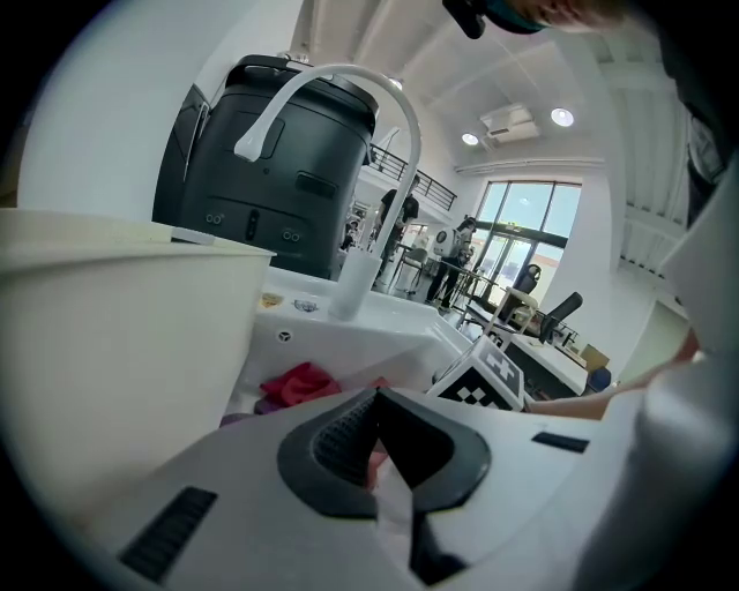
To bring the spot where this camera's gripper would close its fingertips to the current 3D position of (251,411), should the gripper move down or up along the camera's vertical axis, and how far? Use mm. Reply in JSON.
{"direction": "down", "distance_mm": 110}

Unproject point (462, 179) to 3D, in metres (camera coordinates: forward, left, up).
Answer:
(4.958, -3.139, 4.191)

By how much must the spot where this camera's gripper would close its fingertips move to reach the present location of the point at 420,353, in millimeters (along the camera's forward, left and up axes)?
(233, -92, -58)

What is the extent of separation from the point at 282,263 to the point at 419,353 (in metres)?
0.454

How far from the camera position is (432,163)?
451.1 centimetres

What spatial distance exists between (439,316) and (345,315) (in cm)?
25.8

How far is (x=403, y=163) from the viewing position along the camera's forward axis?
4432mm

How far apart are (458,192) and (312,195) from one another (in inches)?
262.71

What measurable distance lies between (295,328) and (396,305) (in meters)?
0.222

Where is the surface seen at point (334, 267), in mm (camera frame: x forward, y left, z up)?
(637, 142, 122)

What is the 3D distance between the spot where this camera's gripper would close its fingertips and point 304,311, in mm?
188

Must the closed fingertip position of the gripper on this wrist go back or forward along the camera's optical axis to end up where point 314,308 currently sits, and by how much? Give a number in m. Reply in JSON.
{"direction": "forward", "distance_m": 0.163}

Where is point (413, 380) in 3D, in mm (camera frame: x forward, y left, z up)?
(350, -90, -174)

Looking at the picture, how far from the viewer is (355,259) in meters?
0.248

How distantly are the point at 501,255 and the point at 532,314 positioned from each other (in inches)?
170.63

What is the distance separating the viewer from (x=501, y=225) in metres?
4.176

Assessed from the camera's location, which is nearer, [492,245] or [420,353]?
[420,353]

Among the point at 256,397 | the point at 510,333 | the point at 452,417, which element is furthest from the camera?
the point at 510,333

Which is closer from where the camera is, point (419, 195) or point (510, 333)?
point (510, 333)

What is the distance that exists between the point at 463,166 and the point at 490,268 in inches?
137.30

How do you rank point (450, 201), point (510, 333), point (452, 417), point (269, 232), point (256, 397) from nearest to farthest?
1. point (452, 417)
2. point (256, 397)
3. point (269, 232)
4. point (510, 333)
5. point (450, 201)

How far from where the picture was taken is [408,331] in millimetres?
322

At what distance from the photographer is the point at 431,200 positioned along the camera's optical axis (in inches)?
200.99

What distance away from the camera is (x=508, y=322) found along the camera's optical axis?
1513 millimetres

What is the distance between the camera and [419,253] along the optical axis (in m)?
3.172

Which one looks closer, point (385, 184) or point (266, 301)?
point (266, 301)

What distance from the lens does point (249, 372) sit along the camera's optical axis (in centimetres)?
22.6
